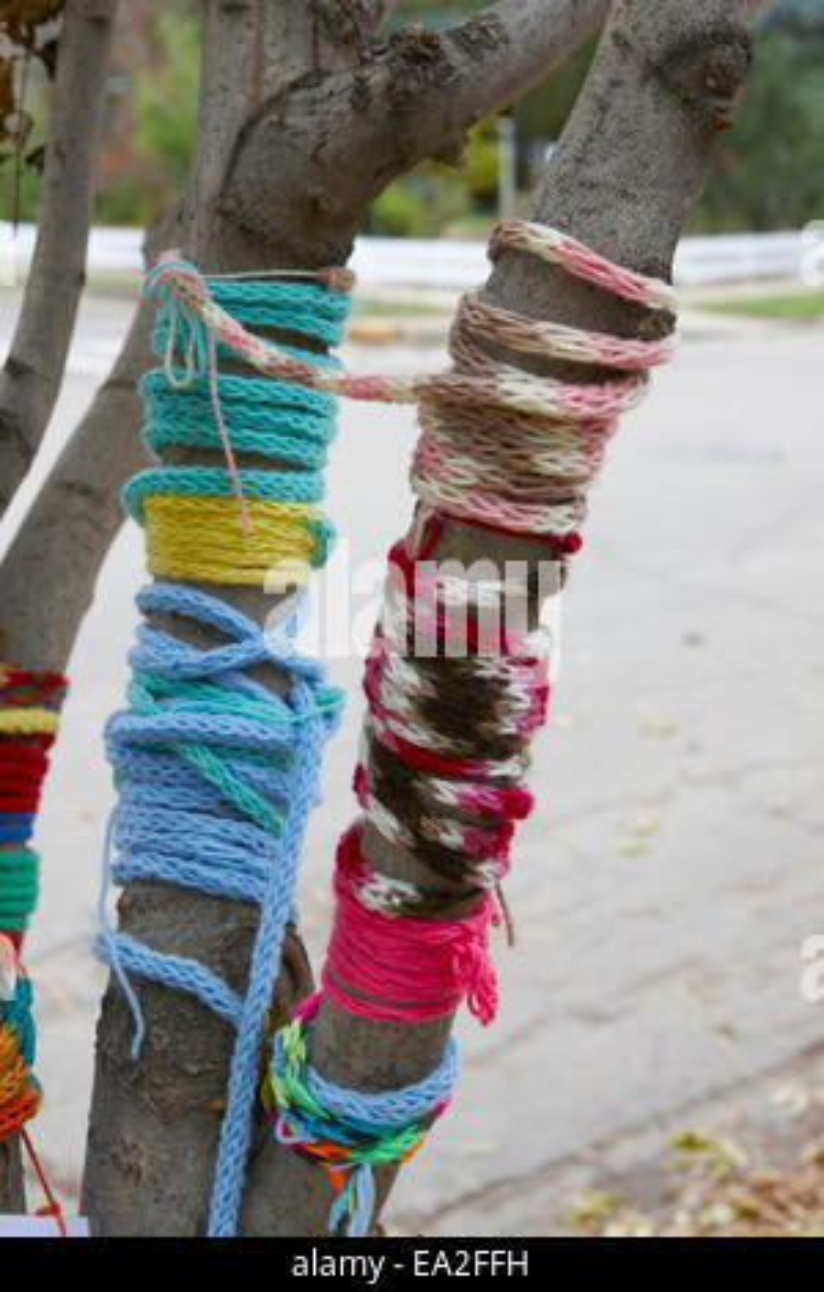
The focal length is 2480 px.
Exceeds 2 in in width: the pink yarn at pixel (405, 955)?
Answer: yes
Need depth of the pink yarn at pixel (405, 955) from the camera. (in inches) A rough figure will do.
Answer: 55
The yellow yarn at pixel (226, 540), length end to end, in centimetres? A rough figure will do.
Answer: 10
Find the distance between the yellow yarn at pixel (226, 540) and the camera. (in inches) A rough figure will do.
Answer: 59
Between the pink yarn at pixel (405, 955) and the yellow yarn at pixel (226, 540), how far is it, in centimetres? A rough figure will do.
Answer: 28
